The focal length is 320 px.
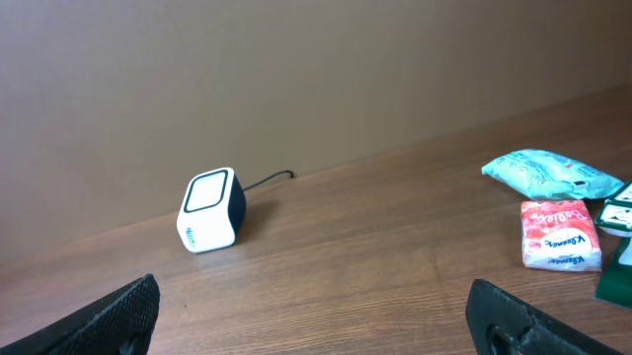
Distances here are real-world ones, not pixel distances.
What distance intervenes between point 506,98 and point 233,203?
1.658 ft

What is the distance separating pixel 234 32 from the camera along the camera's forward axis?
52.9 centimetres

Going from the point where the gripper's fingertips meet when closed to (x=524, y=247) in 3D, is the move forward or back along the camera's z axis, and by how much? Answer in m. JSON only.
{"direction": "forward", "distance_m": 0.197}

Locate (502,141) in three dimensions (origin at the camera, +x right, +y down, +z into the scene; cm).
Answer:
(30.6, -5.6, 51.5)

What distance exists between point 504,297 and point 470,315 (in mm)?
18

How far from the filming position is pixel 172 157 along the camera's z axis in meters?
0.641

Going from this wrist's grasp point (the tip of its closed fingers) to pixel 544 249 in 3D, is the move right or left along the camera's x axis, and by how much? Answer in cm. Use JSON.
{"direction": "right", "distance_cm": 20.4}

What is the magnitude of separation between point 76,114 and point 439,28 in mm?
676

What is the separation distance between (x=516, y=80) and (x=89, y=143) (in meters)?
0.810

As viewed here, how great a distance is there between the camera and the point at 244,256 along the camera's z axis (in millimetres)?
459

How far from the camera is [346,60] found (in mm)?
543

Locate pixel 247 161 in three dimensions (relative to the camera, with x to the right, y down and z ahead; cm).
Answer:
(-13.0, -3.0, 63.7)

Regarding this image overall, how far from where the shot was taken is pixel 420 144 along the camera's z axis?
598 mm

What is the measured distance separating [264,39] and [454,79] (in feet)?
1.091

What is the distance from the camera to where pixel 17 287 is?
24.26 inches

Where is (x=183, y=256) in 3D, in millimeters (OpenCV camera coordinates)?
(-209, 130, 515)

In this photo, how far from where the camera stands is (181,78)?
1.864 feet

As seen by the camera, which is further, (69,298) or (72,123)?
(72,123)

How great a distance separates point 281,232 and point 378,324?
22.7cm

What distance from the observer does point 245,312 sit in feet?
1.184

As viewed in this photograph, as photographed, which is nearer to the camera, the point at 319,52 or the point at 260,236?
the point at 260,236

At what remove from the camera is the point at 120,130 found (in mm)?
618

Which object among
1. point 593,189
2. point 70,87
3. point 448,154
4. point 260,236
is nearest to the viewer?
point 593,189

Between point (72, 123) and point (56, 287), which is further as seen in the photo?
point (72, 123)

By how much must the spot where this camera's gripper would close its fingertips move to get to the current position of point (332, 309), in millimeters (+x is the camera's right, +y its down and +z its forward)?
(20, 101, 231)

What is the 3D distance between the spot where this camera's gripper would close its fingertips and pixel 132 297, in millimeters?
48

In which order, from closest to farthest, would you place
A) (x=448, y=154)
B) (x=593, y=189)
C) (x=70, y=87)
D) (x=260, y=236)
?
(x=593, y=189), (x=260, y=236), (x=448, y=154), (x=70, y=87)
